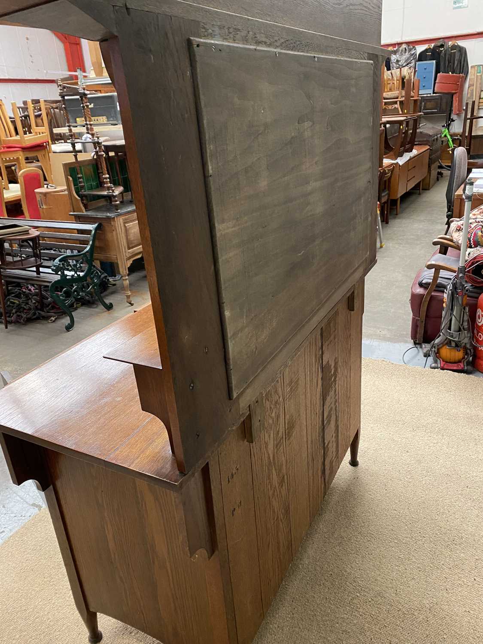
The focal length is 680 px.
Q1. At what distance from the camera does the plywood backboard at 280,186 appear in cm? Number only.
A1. 143

